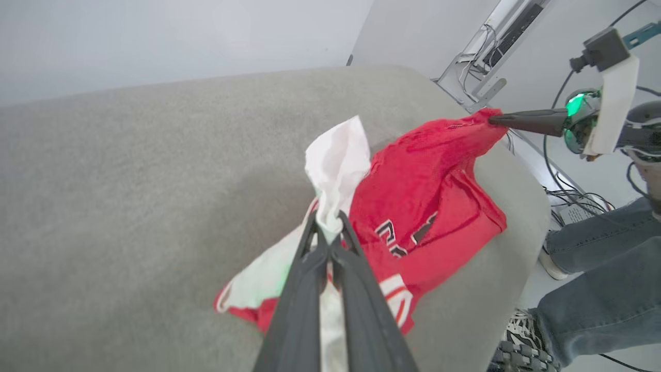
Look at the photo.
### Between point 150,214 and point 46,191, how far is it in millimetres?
88 mm.

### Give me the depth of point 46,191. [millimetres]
204 mm.

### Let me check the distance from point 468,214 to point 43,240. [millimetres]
457 mm.

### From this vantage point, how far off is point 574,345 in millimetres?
602 mm.

